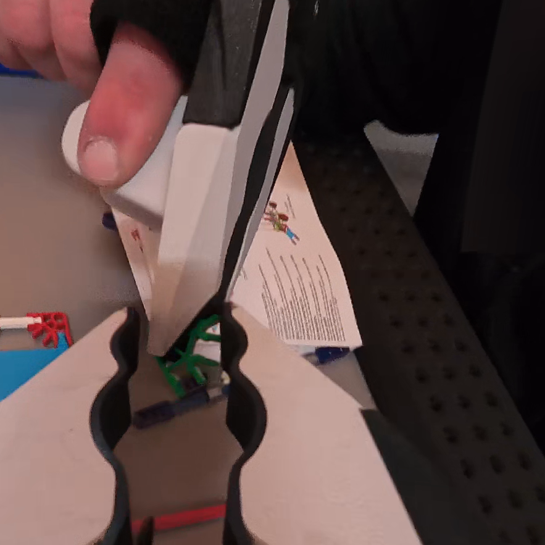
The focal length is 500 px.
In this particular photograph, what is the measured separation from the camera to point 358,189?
1.488 ft

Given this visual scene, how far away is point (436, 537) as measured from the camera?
0.07m

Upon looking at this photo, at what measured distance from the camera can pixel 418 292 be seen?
39.8 cm

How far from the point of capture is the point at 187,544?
0.763 ft

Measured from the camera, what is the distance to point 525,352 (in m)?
0.37

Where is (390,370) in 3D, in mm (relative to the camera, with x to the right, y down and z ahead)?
(75, 70, 343)

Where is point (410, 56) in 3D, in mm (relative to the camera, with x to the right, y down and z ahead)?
(92, -147, 424)

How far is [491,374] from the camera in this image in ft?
1.22

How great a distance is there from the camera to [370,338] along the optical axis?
0.36 m

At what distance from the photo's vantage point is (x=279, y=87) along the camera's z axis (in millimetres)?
176

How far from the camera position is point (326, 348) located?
0.34m
